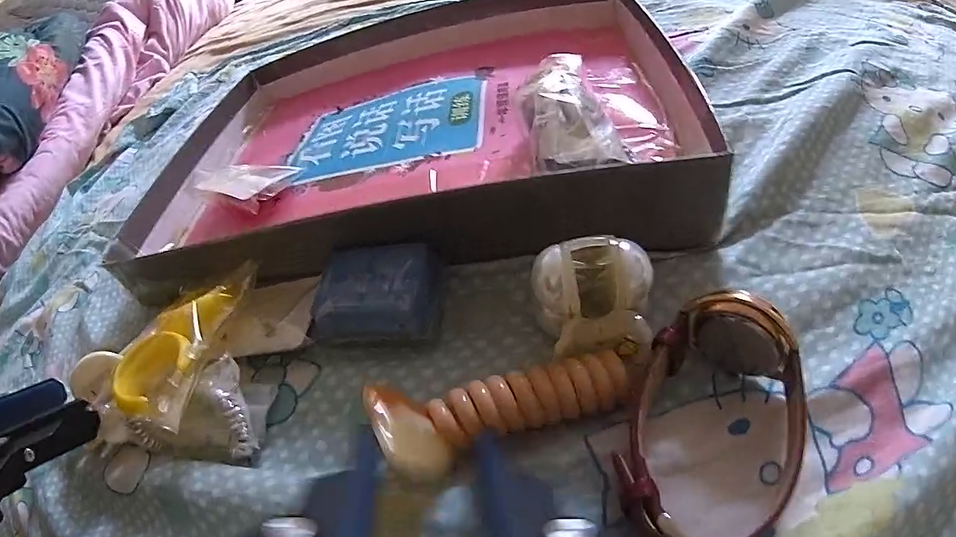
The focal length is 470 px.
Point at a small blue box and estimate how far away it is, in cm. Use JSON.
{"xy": [379, 291], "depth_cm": 15.5}
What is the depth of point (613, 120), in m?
0.19
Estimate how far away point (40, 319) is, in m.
0.29
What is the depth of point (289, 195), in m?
0.24
